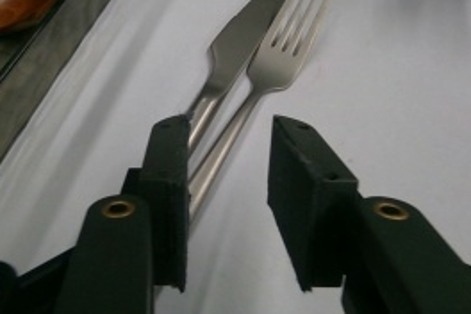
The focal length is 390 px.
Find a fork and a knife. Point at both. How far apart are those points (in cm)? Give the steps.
Fork: pixel (280, 56), depth ≈ 19.2 cm
Knife: pixel (236, 41), depth ≈ 19.5 cm
Difference in the image plane ≈ 2.3 cm
Depth difference = 19.5 − 19.2 = 0.3 cm
Distance = √(difference in the image plane² + depth difference²) = √(2.3² + 0.3²) = 2.3 cm
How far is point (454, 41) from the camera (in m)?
0.21
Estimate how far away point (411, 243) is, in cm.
6.0
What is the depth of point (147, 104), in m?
0.17
